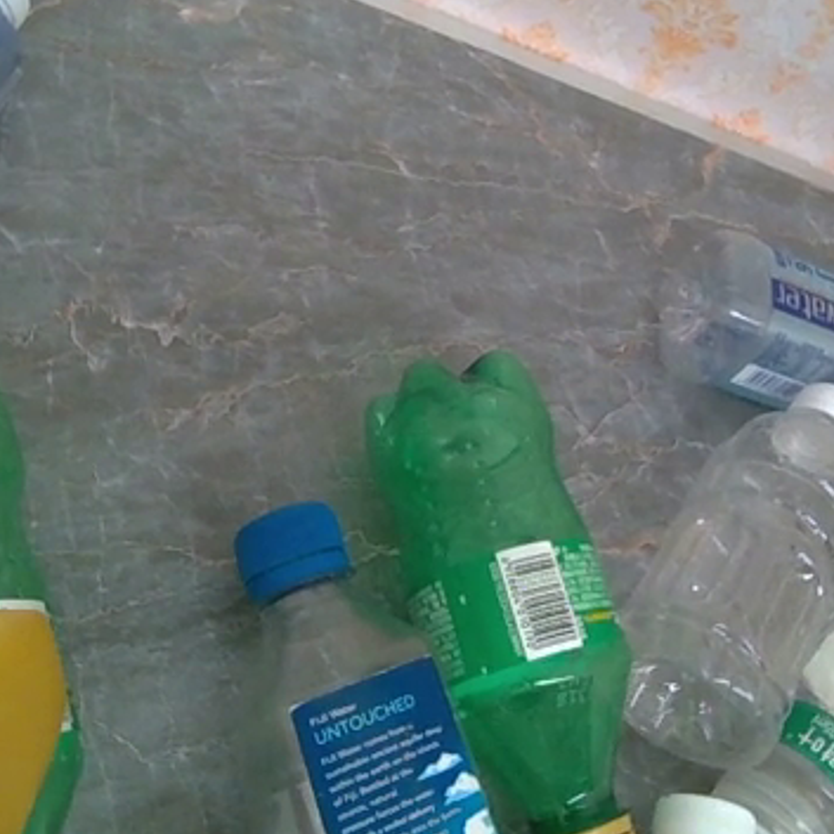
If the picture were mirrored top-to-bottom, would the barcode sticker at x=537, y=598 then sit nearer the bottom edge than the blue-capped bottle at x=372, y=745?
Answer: Yes.
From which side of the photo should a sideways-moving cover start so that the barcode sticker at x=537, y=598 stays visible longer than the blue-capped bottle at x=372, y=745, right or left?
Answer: Left.
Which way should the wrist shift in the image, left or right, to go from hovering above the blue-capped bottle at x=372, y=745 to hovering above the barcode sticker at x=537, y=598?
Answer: Right.
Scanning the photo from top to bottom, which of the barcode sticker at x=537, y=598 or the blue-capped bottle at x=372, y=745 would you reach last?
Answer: The blue-capped bottle.
